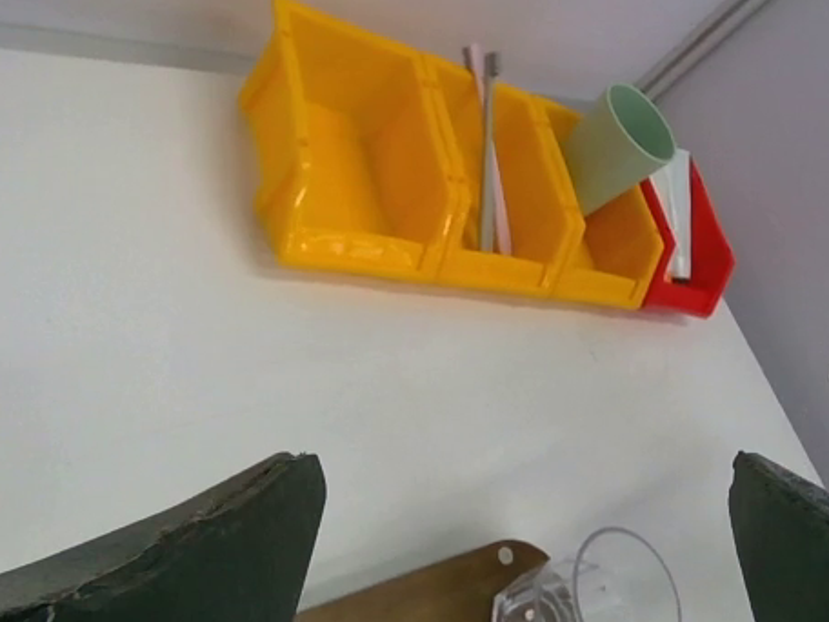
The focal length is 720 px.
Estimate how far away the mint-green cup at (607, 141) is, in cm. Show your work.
Physical span ≈ 7.5 cm
Edges: (587, 113), (636, 183)
Span in pixels = √((636 - 587)² + (183 - 113)²) = 85 px
Depth = focal length × physical span / span in pixels = 720 × 7.5 / 85 = 63.5 cm
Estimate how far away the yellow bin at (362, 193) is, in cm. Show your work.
Physical span ≈ 13.9 cm
Edges: (251, 127), (450, 150)
Span in pixels = √((450 - 251)² + (150 - 127)²) = 200 px
Depth = focal length × physical span / span in pixels = 720 × 13.9 / 200 = 50.0 cm
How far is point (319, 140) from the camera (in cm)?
54.4
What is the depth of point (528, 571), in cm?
44.9
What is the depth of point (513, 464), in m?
0.543
